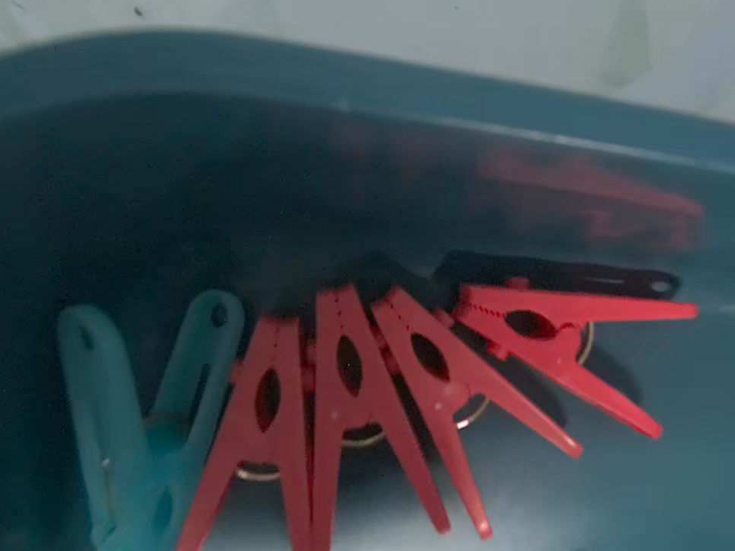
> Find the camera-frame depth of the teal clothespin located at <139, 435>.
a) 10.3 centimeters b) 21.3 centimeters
a
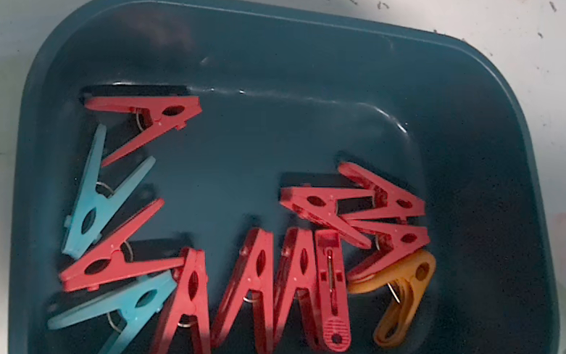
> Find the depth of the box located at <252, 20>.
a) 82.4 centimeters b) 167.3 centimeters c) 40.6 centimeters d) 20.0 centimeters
d
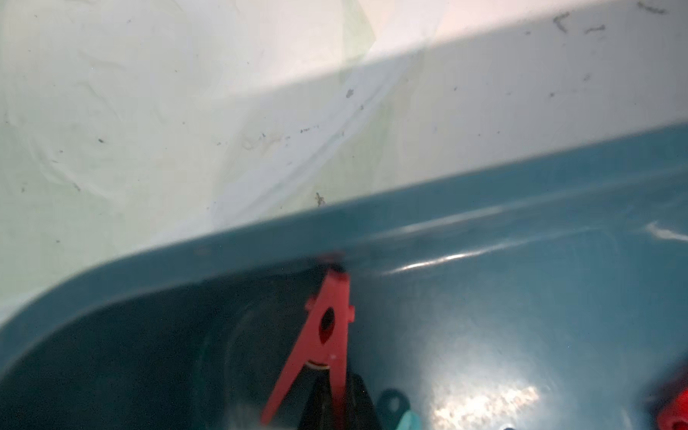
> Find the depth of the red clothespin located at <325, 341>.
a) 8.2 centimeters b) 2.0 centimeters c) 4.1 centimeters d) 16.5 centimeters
a
